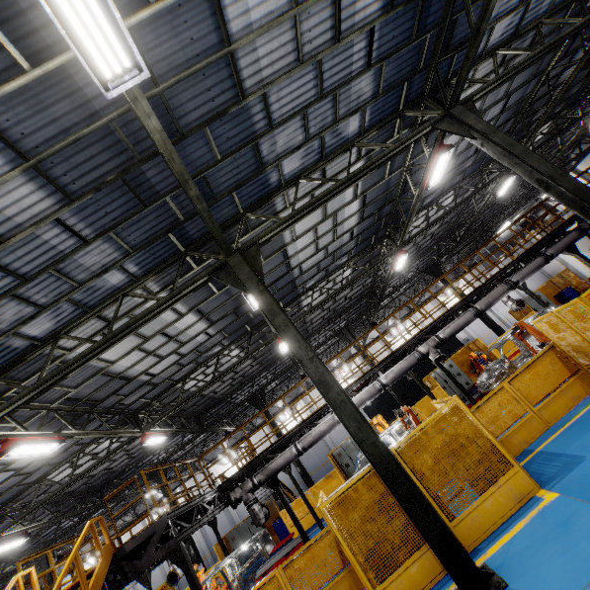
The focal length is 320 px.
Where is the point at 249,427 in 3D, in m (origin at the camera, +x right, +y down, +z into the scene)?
(-4.82, 14.01, 33.26)

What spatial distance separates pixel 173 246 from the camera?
8.25 metres

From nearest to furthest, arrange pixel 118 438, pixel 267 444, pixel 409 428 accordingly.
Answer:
pixel 409 428, pixel 118 438, pixel 267 444

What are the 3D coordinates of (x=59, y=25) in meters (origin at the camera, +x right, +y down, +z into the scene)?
(-2.26, -2.59, 3.00)

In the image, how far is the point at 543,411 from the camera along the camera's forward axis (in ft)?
29.1

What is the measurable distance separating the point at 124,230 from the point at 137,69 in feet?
13.1

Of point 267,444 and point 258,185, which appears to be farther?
point 267,444

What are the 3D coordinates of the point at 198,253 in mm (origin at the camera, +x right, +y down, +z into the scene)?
(-2602, -1112, 8430)

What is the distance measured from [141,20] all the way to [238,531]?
2323cm

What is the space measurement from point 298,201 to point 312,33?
4313 mm

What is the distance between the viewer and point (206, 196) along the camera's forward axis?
25.1 ft

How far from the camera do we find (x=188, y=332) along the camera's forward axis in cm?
1214

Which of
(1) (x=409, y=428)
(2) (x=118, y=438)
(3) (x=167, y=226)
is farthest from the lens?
(2) (x=118, y=438)

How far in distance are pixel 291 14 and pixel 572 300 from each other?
9084 millimetres

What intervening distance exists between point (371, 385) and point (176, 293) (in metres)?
8.32

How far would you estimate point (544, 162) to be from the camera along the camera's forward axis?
807 cm

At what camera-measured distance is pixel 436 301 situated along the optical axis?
3819 centimetres

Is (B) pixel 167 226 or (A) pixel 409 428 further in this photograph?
(A) pixel 409 428

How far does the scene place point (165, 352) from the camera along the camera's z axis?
12.2 metres

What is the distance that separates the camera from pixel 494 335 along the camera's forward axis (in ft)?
119

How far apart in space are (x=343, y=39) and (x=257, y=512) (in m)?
14.1

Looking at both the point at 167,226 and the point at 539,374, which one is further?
the point at 539,374

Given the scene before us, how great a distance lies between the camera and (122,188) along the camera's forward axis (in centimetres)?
622
